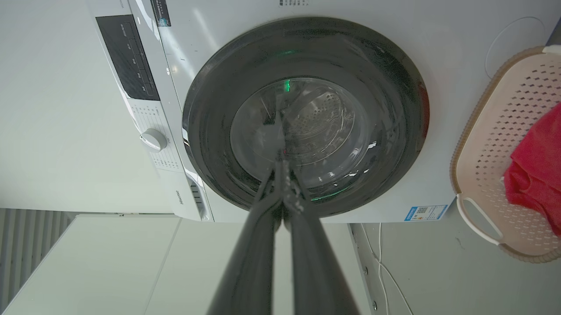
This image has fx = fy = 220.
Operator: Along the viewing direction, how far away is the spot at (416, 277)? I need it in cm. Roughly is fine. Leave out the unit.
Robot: 85
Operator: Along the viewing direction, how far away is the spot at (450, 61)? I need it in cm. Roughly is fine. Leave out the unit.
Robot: 39
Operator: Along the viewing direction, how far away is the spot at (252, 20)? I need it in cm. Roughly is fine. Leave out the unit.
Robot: 35
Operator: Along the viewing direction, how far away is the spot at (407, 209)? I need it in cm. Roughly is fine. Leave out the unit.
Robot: 64
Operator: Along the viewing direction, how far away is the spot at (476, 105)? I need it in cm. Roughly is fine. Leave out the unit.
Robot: 40
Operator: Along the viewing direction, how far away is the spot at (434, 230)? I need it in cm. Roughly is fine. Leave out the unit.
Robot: 74
